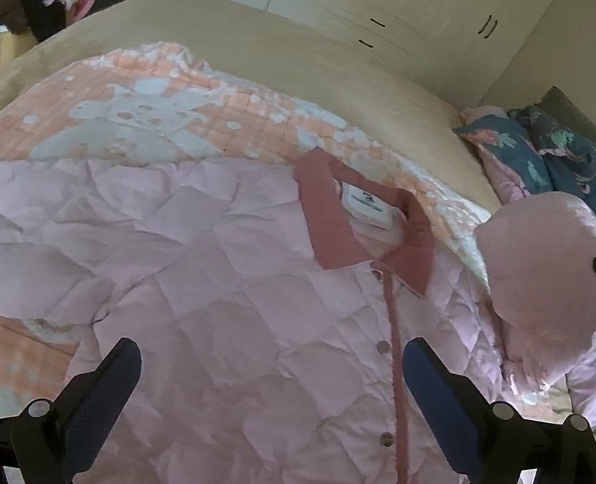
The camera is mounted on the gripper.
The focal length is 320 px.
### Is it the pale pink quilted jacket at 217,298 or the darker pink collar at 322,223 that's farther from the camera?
The darker pink collar.

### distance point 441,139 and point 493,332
81.6 cm.

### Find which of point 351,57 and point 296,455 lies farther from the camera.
Point 351,57.

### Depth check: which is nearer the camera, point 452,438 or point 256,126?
Point 452,438.

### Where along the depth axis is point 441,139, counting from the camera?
103.3 cm.

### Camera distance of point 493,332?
43.2 cm.

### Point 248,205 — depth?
35.5 cm.

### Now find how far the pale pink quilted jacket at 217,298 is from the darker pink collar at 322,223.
17.3 cm.

